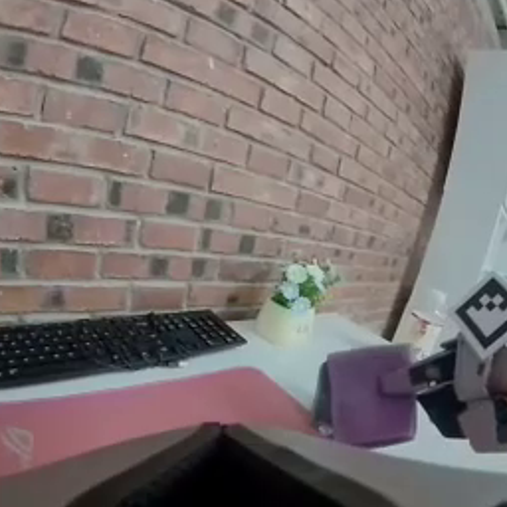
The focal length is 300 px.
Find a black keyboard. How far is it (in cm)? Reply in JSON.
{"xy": [36, 351], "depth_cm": 35.5}
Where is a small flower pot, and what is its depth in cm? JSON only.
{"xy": [284, 327], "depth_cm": 58.6}
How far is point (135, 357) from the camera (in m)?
0.406
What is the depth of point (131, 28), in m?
0.357
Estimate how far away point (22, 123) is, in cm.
33.4
